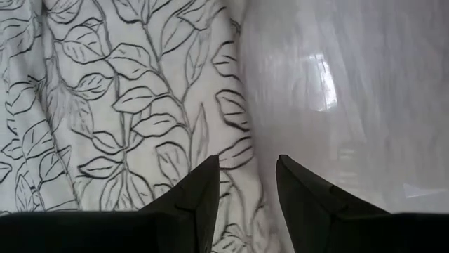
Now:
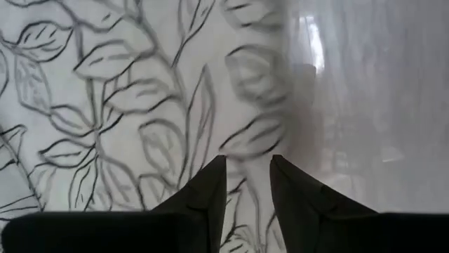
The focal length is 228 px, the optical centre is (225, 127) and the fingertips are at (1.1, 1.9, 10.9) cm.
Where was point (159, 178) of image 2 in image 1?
[169, 186]
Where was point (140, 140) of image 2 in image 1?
[156, 157]
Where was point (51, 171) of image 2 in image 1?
[87, 181]
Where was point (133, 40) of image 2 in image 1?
[153, 86]
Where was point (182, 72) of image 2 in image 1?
[186, 108]
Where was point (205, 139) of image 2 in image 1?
[202, 156]
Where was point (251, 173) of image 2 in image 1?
[236, 180]
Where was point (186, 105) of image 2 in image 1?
[189, 131]
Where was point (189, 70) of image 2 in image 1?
[191, 106]
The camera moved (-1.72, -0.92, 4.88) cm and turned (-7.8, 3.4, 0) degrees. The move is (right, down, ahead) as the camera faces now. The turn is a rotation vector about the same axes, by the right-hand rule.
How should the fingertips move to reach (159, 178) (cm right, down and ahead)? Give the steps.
In image 1: (169, 186)
Lens distortion: small
With the camera's turn undone = (169, 186) rotated by (7.8, -3.4, 0) degrees = (156, 154)
Parallax in y = 154 - 178 = -24 px
Pixels from centre = 154 - 127 = 27 px
Depth = (focal length * move down - pixels from centre * move ahead) / parallax = (228 * (-0.92) - 27 * 4.88) / (-24) = (-209.76 - 131.76) / (-24) = -341.52 / (-24) = 14.2 cm
Right of the camera = (x - centre x) * depth / focal length = (159 - 225) * 14.2 / 228 = -4.1 cm
Down from the camera = (y - centre y) * depth / focal length = (178 - 127) * 14.2 / 228 = 3.2 cm
Offset = (right, down, depth) - fingertips = (-4.1, 3.2, 14.2) - (1.1, 1.9, 10.9) = (-5.2, 1.3, 3.3) cm
If I closed now, would that point be between the fingertips? no
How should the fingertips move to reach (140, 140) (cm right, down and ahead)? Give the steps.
In image 1: (156, 157)
Lens distortion: small
With the camera's turn undone = (156, 157) rotated by (7.8, -3.4, 0) degrees = (142, 126)
Parallax in y = 126 - 140 = -14 px
Pixels from centre = 126 - 127 = -1 px
Depth = (focal length * move down - pixels from centre * move ahead) / parallax = (228 * (-0.92) - (-1) * 4.88) / (-14) = (-209.76 - (-4.88)) / (-14) = -204.88 / (-14) = 14.6 cm
Right of the camera = (x - centre x) * depth / focal length = (140 - 225) * 14.6 / 228 = -5.4 cm
Down from the camera = (y - centre y) * depth / focal length = (140 - 127) * 14.6 / 228 = 0.8 cm
Offset = (right, down, depth) - fingertips = (-5.4, 0.8, 14.6) - (1.1, 1.9, 10.9) = (-6.5, -1.1, 3.7) cm
If I closed now, would that point be between the fingertips? no
